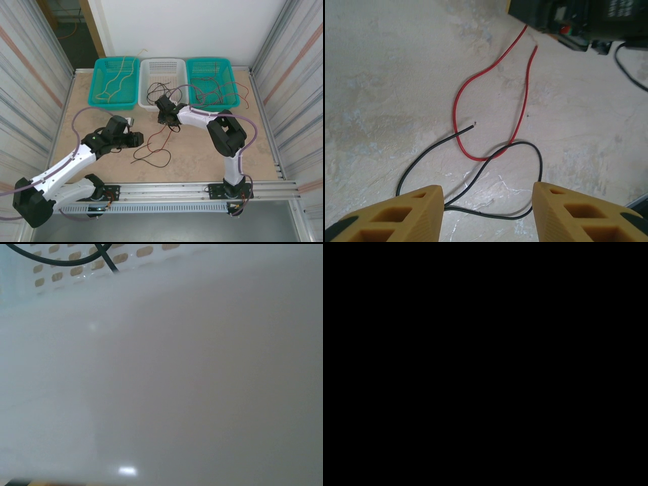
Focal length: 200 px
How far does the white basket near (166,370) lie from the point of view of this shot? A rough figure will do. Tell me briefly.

Around 5 inches.

